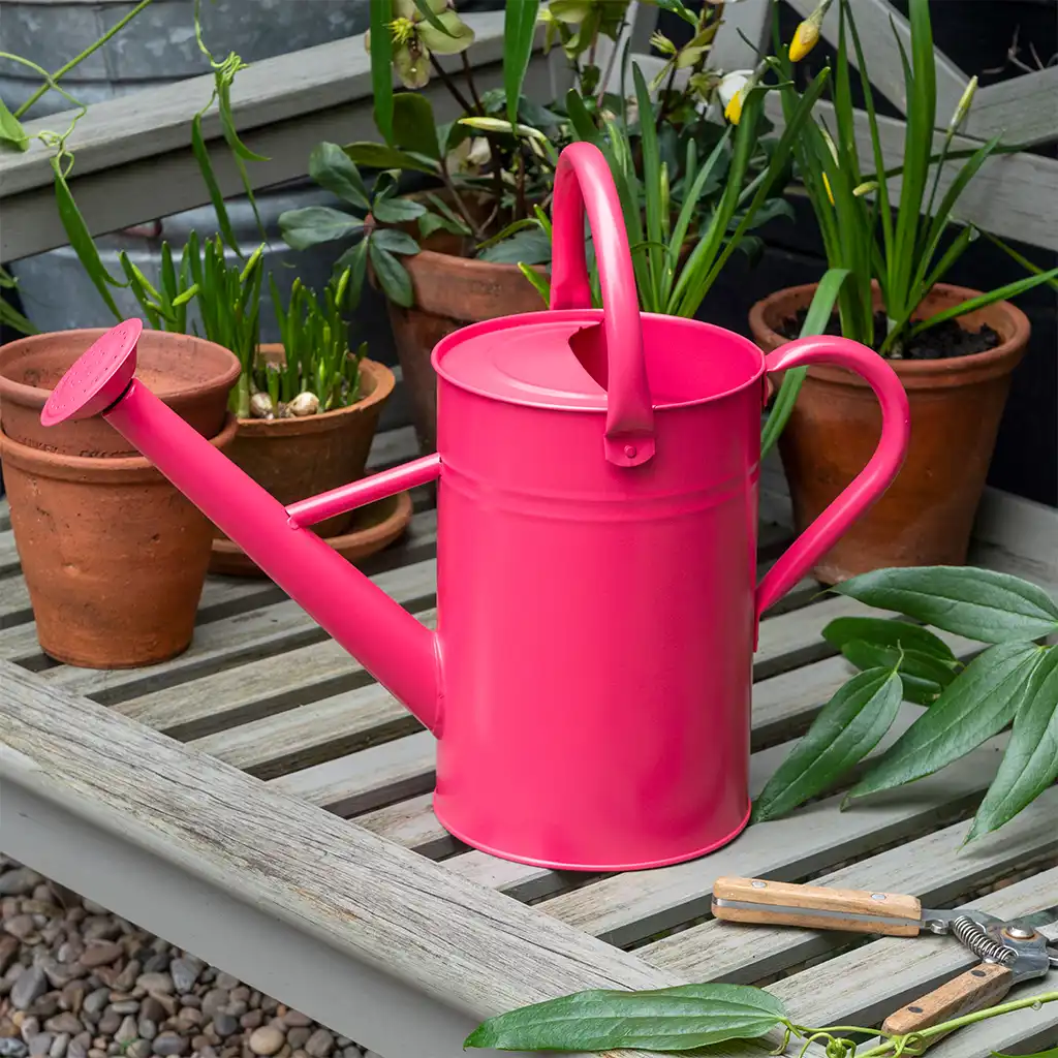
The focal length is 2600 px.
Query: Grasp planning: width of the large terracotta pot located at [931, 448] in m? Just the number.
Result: 0.18
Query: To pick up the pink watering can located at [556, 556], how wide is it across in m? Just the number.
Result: 0.41
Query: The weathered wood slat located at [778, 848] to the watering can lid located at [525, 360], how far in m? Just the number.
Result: 0.31
